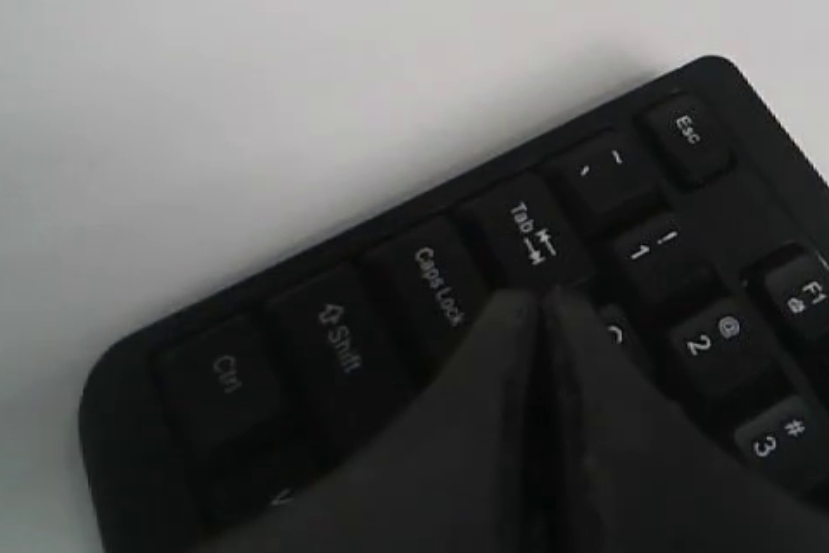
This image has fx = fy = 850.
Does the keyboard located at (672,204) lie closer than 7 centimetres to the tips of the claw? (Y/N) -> Y.
